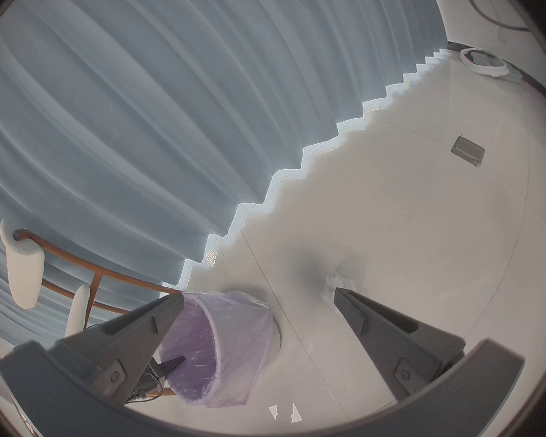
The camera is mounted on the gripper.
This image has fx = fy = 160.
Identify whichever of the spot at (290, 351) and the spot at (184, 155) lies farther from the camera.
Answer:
the spot at (184, 155)
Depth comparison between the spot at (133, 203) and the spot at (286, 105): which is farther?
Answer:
the spot at (286, 105)
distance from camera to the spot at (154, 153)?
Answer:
389 mm
